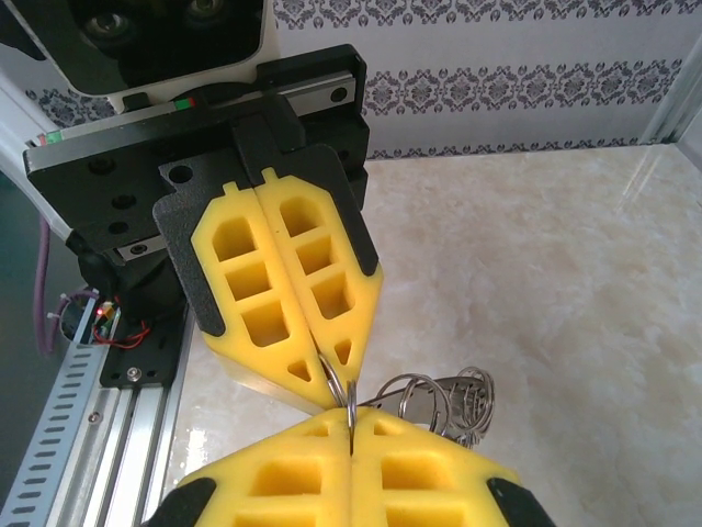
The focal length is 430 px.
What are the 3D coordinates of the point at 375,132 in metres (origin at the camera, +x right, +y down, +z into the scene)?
(0.040, -0.220, 0.700)

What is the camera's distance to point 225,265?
0.358 ft

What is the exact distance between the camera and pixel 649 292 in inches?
19.20

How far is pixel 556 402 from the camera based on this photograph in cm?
40.6

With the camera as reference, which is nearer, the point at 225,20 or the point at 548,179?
the point at 225,20

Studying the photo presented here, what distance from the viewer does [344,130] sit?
6.25 inches

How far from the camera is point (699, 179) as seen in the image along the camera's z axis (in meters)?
0.62

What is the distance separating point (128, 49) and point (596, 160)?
70.4cm

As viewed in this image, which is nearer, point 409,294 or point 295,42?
point 409,294

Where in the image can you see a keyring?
(351, 396)

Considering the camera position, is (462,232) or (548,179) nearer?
(462,232)

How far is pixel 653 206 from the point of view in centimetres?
58.1

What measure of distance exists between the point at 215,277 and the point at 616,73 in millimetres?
766

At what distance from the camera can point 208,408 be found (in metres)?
0.41

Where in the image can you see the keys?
(462, 390)

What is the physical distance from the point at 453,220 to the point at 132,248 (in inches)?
18.53

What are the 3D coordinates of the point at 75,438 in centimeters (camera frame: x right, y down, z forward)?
(-25.2, 15.5, 39.0)

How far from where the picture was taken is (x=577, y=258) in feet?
1.72

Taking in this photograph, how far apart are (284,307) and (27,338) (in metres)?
0.48
